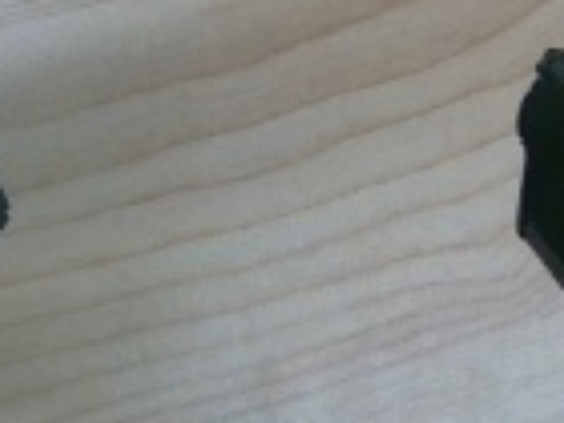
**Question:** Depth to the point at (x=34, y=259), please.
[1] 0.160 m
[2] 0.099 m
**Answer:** [1] 0.160 m

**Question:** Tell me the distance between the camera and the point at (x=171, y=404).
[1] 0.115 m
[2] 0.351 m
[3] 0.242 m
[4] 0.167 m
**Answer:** [4] 0.167 m

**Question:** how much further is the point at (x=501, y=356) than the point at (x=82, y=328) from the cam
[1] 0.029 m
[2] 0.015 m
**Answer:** [1] 0.029 m

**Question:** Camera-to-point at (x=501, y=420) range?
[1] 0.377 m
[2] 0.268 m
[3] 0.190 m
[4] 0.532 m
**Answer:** [3] 0.190 m

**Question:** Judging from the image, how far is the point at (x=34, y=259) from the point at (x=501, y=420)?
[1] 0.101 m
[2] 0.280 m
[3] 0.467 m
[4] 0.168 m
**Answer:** [1] 0.101 m

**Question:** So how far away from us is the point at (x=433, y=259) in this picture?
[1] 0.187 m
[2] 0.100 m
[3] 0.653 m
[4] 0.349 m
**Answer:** [1] 0.187 m

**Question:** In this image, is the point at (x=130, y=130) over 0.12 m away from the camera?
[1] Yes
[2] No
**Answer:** [1] Yes

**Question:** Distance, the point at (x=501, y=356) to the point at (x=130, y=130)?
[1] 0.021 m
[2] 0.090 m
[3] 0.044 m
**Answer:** [2] 0.090 m

